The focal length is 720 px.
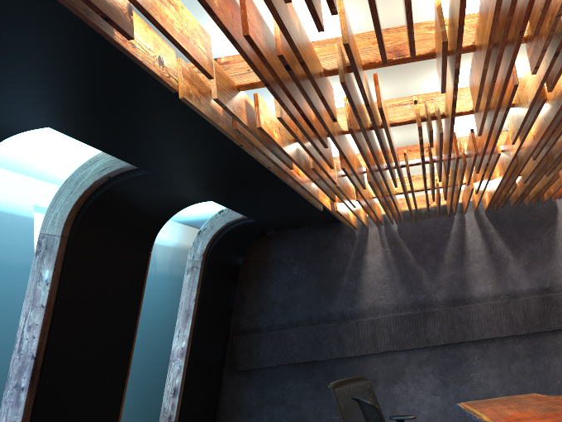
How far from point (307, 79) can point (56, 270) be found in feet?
9.06

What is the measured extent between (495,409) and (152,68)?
5132 millimetres

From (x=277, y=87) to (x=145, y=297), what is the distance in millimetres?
6920

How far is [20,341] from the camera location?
5453mm

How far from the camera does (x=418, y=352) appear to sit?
966 cm

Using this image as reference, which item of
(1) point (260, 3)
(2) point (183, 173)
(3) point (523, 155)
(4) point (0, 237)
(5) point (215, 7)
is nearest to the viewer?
(5) point (215, 7)

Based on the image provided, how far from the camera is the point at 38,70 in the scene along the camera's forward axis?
3247mm

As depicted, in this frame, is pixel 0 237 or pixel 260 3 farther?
pixel 0 237

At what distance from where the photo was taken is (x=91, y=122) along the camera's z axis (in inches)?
161

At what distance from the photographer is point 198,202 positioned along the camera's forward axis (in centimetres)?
700

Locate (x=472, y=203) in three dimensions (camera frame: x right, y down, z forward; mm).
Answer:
(2578, -92, 9678)

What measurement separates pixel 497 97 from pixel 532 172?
2935 mm

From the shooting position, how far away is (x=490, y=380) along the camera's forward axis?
9.43 m

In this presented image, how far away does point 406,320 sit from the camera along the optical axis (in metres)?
9.72

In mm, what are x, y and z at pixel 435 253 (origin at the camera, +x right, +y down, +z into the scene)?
(2084, 568, 9756)

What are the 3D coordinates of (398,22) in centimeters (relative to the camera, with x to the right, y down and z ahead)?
(74, -119, 446)

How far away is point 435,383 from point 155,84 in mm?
7120

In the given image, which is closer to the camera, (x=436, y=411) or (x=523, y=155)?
(x=523, y=155)

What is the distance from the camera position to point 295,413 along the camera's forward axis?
9.91m

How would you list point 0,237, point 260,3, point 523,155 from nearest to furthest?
point 260,3 < point 523,155 < point 0,237

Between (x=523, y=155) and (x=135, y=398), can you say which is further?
(x=135, y=398)

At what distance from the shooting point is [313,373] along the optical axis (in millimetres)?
9912

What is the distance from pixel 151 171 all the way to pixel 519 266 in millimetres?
5846
